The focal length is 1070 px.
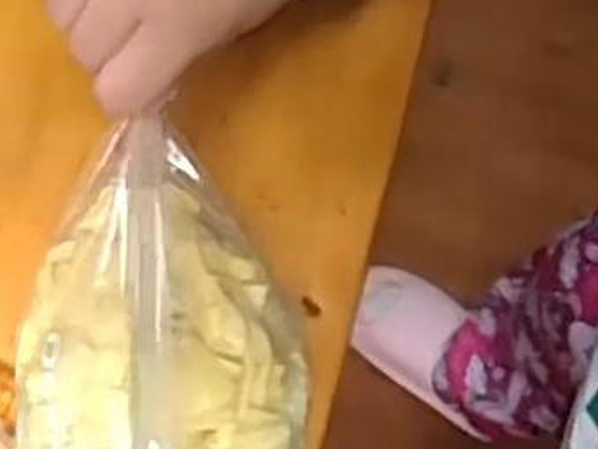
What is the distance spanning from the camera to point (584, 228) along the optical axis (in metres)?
0.977

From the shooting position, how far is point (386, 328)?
1.353 metres

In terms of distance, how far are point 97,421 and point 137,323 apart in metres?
0.047

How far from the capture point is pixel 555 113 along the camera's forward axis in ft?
5.012

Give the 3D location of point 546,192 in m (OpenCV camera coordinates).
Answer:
(0.307, -0.041, 1.476)

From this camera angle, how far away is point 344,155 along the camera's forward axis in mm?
627

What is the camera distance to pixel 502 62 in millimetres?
1551

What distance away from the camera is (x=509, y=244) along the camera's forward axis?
143.4cm

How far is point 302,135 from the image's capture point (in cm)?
63.4

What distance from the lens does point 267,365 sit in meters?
0.461

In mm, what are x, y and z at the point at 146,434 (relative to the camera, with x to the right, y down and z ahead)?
(-63, 86, 434)

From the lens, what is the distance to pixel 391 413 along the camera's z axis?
1408mm

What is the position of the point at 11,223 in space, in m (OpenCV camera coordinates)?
(-0.159, 0.000, 0.577)
